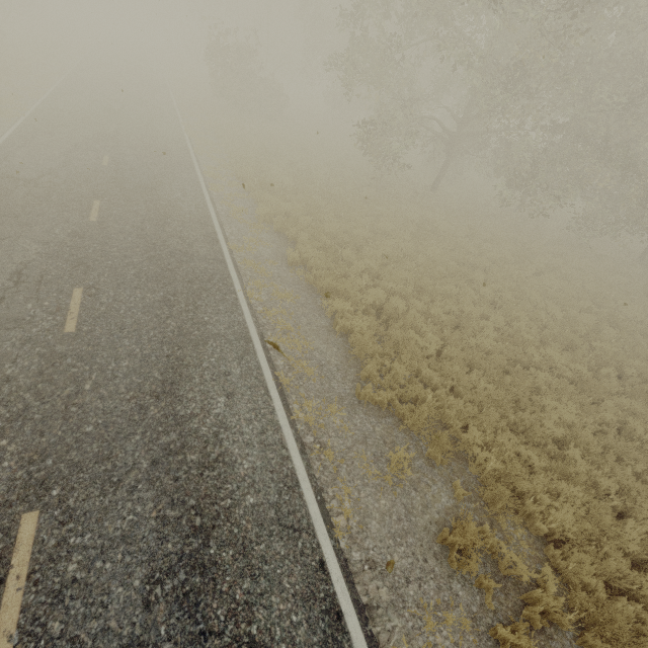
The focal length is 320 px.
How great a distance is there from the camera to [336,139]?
90.9ft

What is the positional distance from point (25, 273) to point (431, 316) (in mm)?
10709

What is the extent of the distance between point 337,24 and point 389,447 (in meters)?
21.1

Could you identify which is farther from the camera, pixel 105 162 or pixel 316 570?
pixel 105 162

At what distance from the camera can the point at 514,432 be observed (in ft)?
25.5

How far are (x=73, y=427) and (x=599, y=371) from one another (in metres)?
13.5

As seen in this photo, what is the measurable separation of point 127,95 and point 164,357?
25946 millimetres

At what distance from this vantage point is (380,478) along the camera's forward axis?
5.93m

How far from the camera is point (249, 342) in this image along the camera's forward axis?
24.8ft

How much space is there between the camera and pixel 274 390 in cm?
670

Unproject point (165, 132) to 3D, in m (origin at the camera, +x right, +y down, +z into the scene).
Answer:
(-9.10, -11.02, 18.61)

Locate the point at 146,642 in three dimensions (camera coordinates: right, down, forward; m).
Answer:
(-1.97, 3.52, 3.59)

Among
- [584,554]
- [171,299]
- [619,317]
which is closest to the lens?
[584,554]

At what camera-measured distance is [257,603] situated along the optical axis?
4.07 m

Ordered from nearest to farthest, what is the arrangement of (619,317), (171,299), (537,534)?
(537,534) → (171,299) → (619,317)

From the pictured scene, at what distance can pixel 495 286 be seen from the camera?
1241 cm

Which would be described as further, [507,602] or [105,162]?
[105,162]

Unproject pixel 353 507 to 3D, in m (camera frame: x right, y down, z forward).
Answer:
(0.50, 3.08, 5.43)

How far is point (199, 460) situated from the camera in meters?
5.22

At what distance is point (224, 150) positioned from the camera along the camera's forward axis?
19219mm

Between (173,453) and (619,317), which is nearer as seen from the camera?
(173,453)
